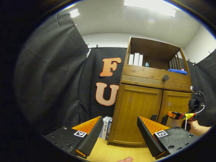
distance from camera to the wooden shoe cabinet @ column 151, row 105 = 36.0 cm
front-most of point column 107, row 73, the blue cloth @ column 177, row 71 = the blue cloth @ column 177, row 71
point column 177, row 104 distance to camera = 29.2 cm
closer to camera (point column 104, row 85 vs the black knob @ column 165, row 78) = the black knob @ column 165, row 78
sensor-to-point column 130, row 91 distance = 41.5 cm
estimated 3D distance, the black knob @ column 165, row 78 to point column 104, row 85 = 72.4 cm
